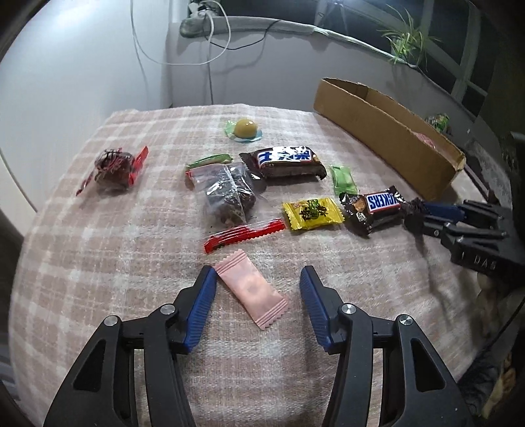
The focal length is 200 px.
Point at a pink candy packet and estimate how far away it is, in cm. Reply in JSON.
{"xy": [250, 292], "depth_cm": 10.8}
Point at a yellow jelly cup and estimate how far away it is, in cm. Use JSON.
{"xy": [244, 129], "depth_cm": 21.0}
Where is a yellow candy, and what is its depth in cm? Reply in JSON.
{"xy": [311, 213], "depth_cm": 14.7}
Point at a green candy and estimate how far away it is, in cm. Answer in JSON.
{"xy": [343, 180], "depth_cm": 18.2}
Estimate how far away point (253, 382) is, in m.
0.08
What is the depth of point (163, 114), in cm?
25.0
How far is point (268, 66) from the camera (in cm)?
52.4
